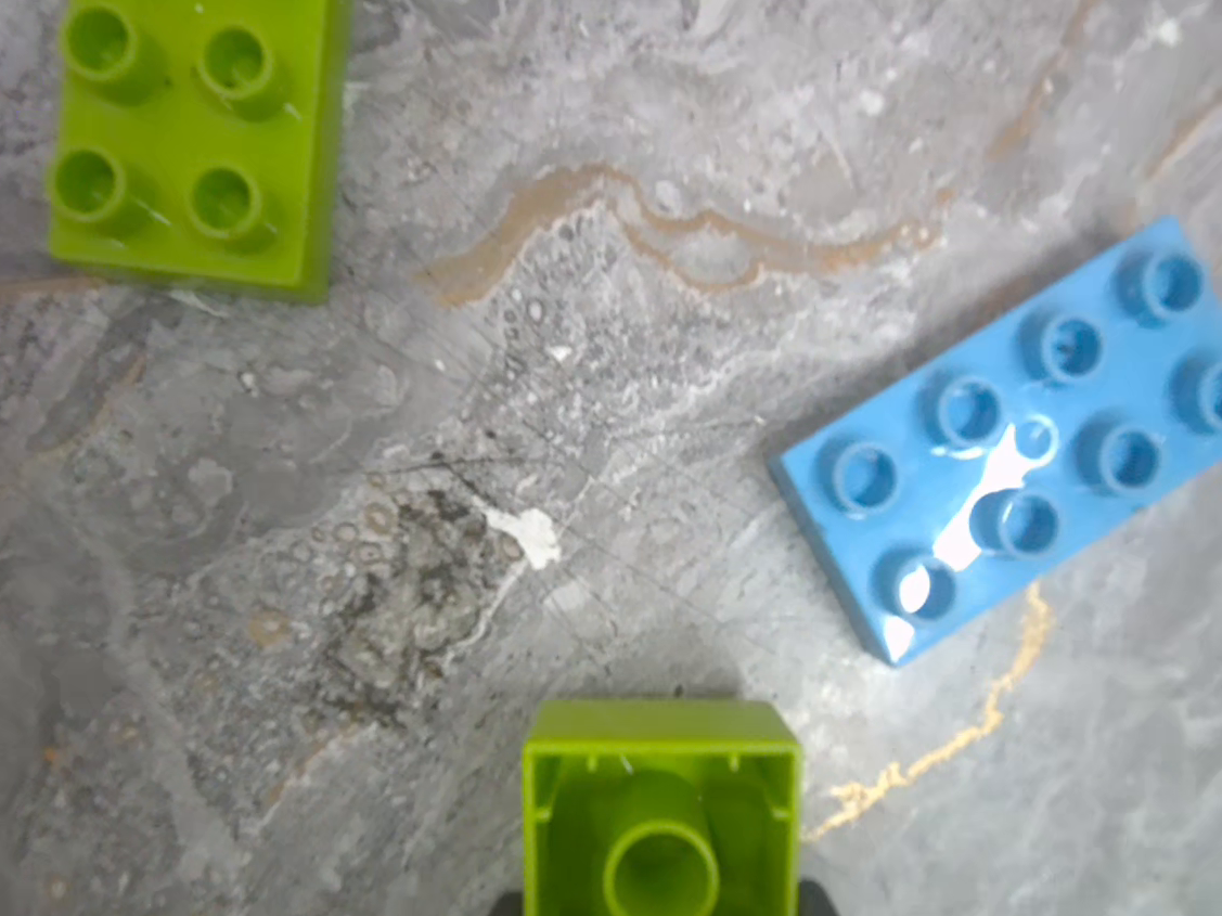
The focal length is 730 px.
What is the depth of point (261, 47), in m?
0.09
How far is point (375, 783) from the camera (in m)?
0.10
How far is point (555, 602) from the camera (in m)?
0.11
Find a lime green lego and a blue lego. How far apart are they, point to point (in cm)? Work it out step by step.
Lime green lego: at (657, 783), depth ~ 8.6 cm
Blue lego: at (997, 462), depth ~ 9.9 cm
Gap across the image ~ 5.9 cm
Depth gap = 9.9 - 8.6 = 1.3 cm
Distance = sqrt(gap across the image**2 + depth gap**2) = sqrt(5.9**2 + 1.3**2) = 6.0 cm
